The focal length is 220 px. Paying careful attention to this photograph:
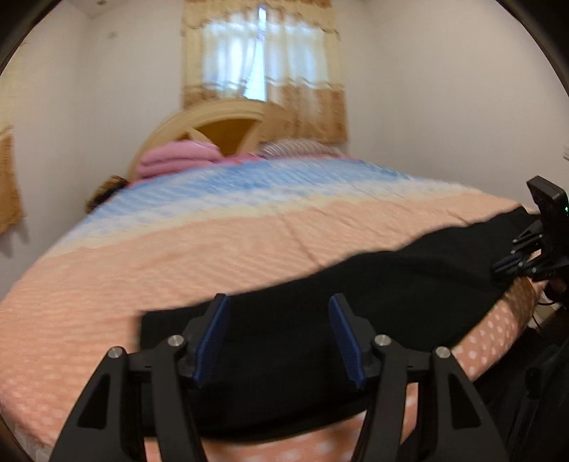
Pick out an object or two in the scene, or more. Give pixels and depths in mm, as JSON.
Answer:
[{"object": "pink folded blanket", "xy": [178, 164], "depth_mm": 1292}, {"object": "striped pillow", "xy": [299, 148], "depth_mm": 1632}]

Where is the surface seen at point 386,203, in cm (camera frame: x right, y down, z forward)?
(26.8, -9.7, 48.4)

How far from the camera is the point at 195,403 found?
103 mm

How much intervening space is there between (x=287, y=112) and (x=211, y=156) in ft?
2.760

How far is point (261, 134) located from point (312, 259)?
1759mm

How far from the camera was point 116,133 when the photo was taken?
55.28 inches

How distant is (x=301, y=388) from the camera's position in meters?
0.119

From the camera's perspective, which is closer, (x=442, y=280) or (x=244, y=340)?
(x=244, y=340)

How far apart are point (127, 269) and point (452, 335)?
16.57 inches

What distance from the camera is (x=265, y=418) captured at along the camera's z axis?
0.326 ft

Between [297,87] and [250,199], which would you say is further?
[297,87]

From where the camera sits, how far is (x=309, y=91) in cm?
165.5

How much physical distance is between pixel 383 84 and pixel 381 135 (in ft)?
2.039

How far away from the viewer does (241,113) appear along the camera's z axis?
1635mm

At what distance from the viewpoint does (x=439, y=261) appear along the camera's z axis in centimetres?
20.8

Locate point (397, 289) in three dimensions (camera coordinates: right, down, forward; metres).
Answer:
(0.118, 0.046, 0.189)

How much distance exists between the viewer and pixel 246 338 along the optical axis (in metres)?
0.164

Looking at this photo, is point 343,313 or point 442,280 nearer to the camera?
point 343,313
